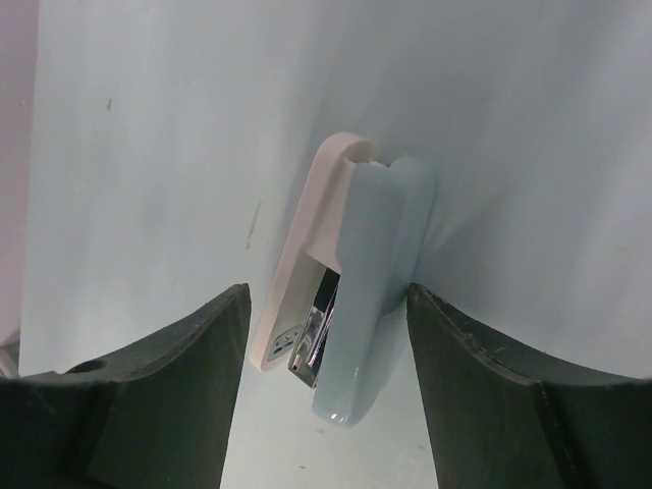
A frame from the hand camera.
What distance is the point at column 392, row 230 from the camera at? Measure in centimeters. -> 13.4
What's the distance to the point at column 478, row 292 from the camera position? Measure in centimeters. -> 14.0
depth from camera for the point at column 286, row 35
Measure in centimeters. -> 17.3
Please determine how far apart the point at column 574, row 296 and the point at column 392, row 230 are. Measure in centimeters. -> 6.1
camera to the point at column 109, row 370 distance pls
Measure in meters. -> 0.070
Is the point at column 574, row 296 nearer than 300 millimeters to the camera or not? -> Yep
